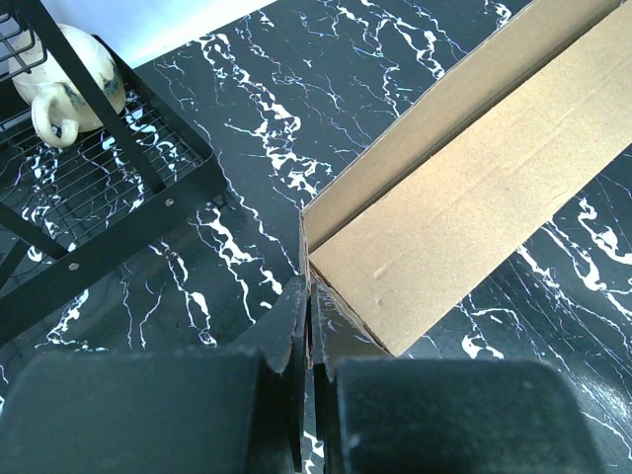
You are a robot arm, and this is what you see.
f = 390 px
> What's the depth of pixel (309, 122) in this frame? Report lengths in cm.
Approximately 44.6 cm.
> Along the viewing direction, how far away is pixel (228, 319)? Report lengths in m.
Somewhere near 0.360 m.
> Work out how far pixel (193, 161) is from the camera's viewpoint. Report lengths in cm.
Roughly 43.5 cm from the viewpoint.
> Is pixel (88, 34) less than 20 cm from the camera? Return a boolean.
false
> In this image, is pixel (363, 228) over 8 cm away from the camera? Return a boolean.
true
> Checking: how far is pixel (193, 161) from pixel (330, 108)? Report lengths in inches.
Close to 6.7 in.
